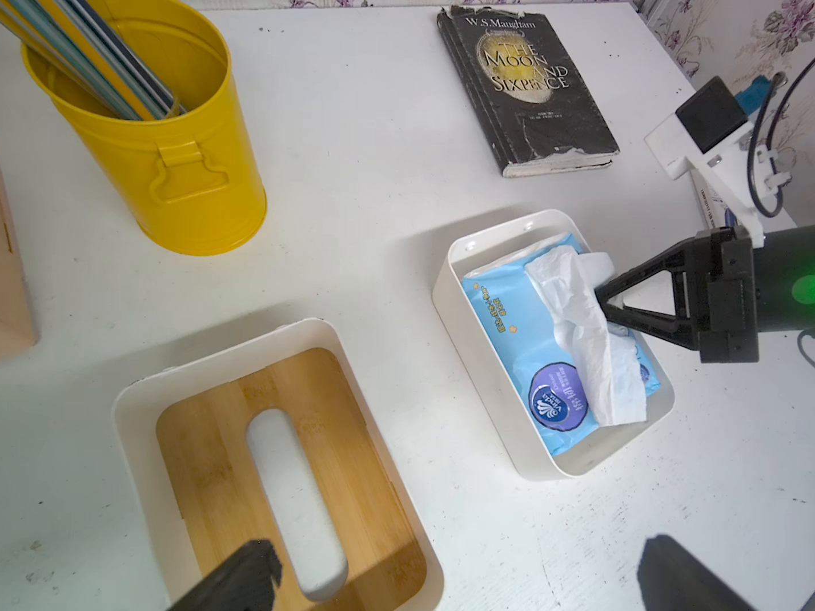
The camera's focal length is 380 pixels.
Question: From the jaws, how far left or right is the tissue box seen at 485,246? (in inches)
Answer: 0.8 inches right

Question: Work out how much the end effector should move sideways and vertically to point at the black book. (in inches)
Answer: 3.4 inches right, 4.1 inches up

Question: In the wrist cam view, is the tissue box seen at 485,246 up or down from where the gripper points, and by how much? (in inches)
Answer: 0.4 inches up

